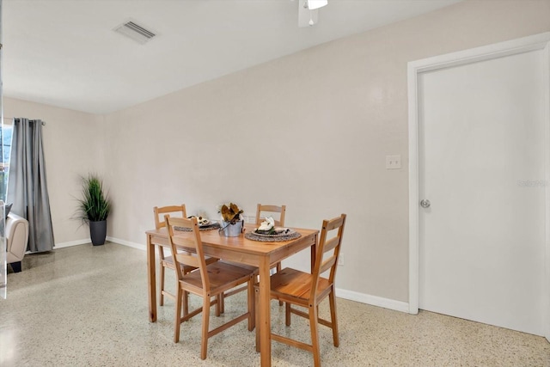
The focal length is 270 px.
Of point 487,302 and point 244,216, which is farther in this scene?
point 244,216

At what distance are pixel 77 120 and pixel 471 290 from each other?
6.21m

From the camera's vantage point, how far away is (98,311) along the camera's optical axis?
2.43m

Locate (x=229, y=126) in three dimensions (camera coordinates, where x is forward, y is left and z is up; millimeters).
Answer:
(3402, 566, 712)

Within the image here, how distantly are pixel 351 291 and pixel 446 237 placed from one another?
3.19ft

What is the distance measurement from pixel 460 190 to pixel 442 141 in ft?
1.39

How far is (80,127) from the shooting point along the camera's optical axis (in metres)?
4.98

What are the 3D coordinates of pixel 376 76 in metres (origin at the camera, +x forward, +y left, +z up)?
(2.42, -0.91, 0.96)

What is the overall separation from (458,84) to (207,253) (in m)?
2.34

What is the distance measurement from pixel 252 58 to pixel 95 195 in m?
3.90

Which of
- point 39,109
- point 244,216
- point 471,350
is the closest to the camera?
point 471,350

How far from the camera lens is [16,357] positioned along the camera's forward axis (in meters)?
1.79

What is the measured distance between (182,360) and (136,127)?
156 inches

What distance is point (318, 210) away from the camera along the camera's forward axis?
2752 mm

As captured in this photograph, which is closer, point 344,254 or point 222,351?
point 222,351

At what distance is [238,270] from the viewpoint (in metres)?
2.06

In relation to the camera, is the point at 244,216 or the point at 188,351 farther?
the point at 244,216

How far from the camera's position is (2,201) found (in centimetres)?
175

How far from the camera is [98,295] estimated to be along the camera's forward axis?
2771 millimetres

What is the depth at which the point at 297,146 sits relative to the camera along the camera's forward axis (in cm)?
286

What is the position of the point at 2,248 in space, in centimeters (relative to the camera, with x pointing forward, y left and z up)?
(185, 186, -45)

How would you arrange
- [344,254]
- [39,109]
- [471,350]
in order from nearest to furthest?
[471,350]
[344,254]
[39,109]

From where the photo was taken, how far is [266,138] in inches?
121
